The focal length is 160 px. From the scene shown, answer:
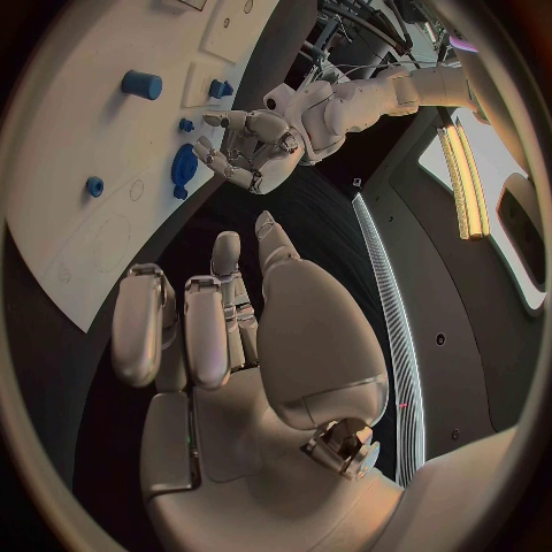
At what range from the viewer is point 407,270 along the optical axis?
1.433 m

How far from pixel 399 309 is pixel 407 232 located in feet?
2.759

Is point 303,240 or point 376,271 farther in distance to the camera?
point 376,271

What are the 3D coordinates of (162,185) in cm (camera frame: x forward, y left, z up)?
(18.9, 16.9, 11.1)

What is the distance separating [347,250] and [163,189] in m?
1.807

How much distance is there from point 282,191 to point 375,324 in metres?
1.406

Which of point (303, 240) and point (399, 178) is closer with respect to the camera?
point (303, 240)

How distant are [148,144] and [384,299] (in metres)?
2.185

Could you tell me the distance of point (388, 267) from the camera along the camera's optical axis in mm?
1714

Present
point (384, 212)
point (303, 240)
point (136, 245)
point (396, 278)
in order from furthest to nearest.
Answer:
point (384, 212) > point (396, 278) > point (303, 240) > point (136, 245)

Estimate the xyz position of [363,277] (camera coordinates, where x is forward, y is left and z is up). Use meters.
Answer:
(1.612, -1.072, -0.022)

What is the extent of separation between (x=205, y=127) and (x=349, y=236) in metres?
2.027

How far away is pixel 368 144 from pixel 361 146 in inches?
6.38

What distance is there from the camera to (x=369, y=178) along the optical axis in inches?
96.93

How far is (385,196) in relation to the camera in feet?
6.614

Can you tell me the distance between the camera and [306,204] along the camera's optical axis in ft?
5.118

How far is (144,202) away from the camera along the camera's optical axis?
165 millimetres

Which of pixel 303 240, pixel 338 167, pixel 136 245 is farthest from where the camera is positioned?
pixel 338 167

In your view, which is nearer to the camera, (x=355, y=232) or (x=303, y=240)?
(x=303, y=240)

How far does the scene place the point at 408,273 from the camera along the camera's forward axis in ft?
4.623

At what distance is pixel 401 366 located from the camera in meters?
1.122

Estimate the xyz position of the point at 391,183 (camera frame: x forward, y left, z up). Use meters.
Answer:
(1.952, -2.006, 1.235)

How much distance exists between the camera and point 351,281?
4.583ft
